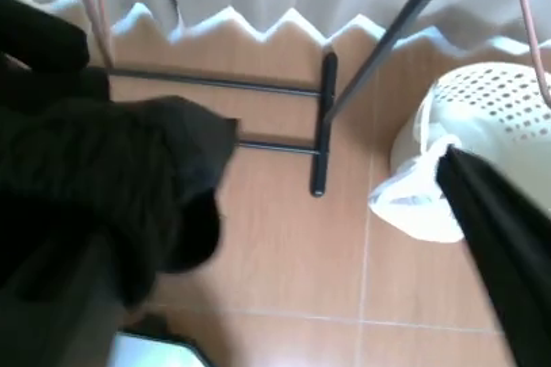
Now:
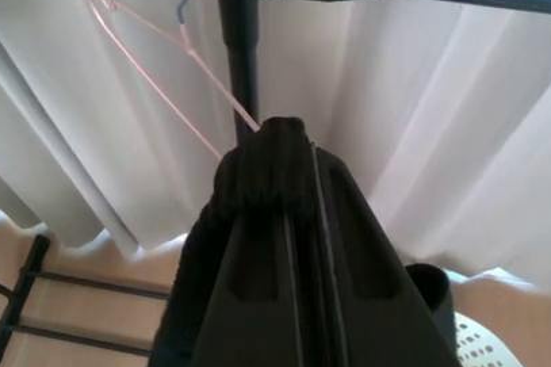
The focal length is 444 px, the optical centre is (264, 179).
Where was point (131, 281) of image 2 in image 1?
[176, 63]
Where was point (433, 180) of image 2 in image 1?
out of view
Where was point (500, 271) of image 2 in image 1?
out of view
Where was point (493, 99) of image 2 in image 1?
out of view
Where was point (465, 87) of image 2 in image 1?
out of view
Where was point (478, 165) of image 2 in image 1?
out of view
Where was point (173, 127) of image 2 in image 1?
out of view
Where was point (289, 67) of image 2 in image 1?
out of view
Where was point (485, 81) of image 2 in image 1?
out of view
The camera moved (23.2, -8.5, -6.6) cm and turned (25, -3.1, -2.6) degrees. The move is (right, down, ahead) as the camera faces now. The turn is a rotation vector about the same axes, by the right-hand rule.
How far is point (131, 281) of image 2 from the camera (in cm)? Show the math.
In image 1: (176, 63)
Lens distortion: small
With the camera's turn undone = (176, 63) rotated by (-25, 3.1, 2.6) degrees = (203, 257)
Parallax in x = 203 - 131 = 72 px
Pixels from centre = 203 - 264 = -61 px
Depth = (focal length × move right - pixels from centre × move ahead) / parallax = (444 × 23.2 - (-61) × (-6.6)) / 72 = (10300.8 - 402.6) / 72 = 9898.2 / 72 = 137.5 cm
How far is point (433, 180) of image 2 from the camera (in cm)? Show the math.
In image 1: out of view, so can't triangulate
Estimated depth ≈ 89.8 cm
